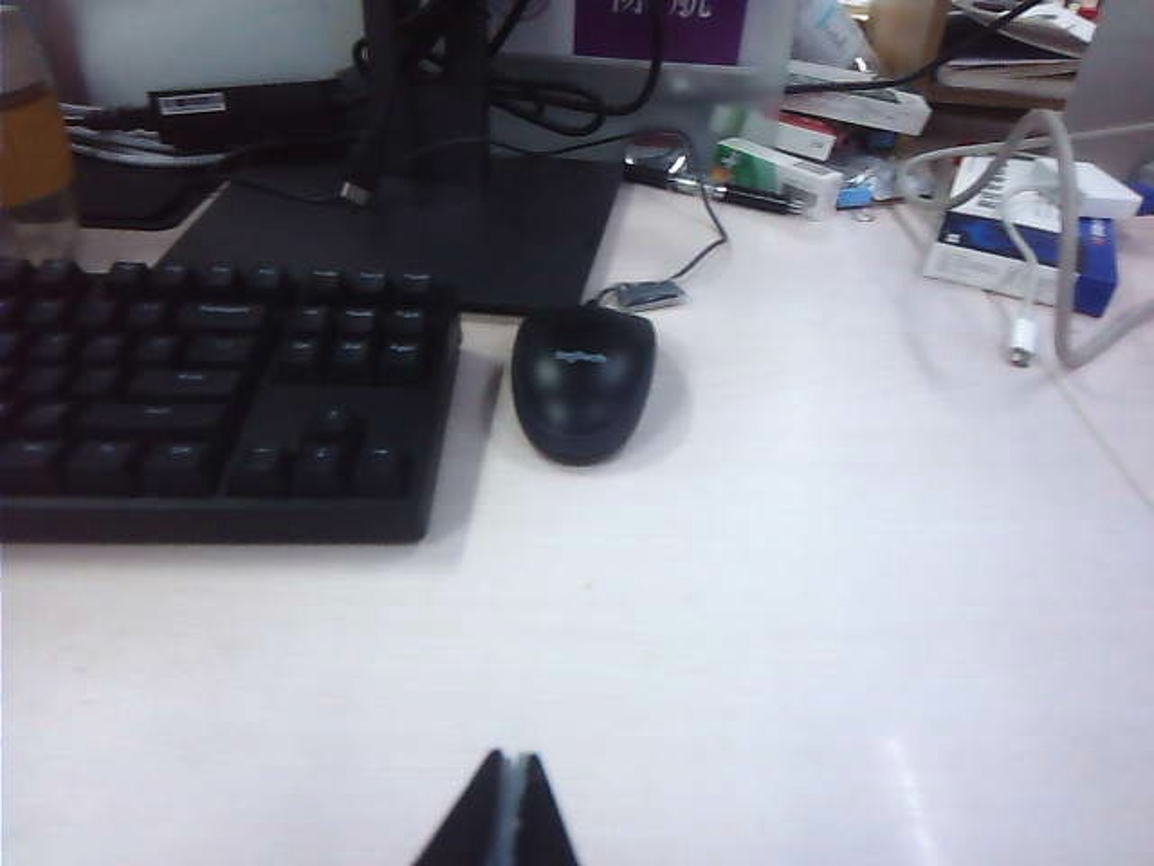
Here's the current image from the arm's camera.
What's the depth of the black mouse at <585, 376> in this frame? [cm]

32.7 centimetres

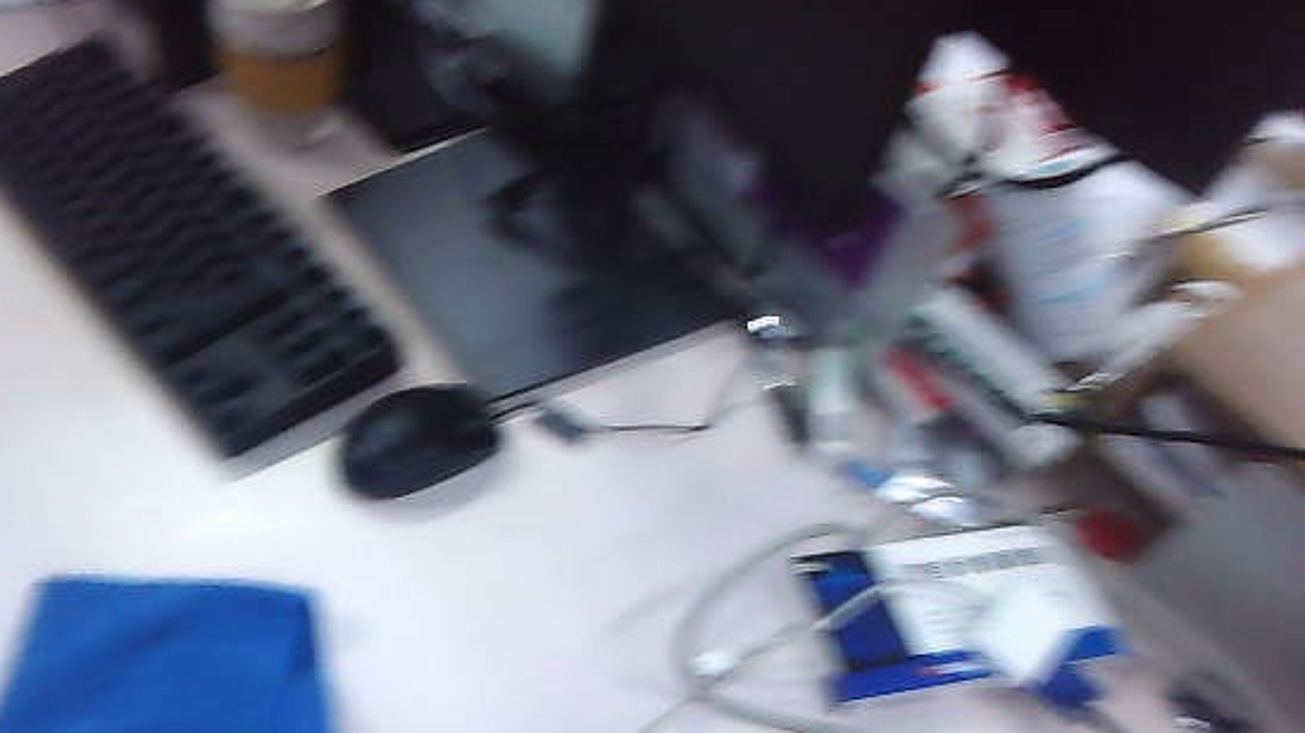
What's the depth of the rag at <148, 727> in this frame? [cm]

53.9 centimetres

